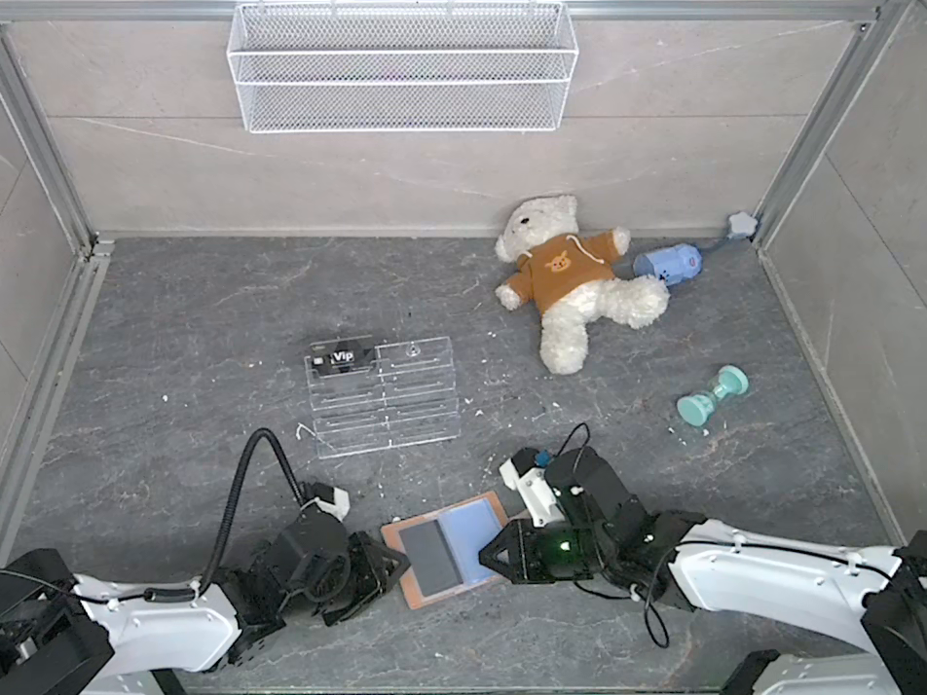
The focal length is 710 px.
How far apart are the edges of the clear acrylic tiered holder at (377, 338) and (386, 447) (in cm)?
15.1
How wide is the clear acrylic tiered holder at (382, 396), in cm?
20.5
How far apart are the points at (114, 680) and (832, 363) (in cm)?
108.2
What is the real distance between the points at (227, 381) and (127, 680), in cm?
48.7
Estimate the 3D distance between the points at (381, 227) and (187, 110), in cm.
38.0
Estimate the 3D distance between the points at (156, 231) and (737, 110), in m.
0.974
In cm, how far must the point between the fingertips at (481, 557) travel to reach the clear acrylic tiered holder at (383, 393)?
24.5
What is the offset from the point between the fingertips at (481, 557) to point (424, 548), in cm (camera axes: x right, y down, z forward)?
-6.8, -0.2, 2.3
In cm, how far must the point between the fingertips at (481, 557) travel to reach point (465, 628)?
8.1
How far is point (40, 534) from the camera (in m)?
0.902
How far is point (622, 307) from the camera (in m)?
1.002
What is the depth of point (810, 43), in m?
0.995
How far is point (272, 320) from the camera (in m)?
1.116
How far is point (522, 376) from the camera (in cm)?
104.9
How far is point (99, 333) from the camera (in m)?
1.101
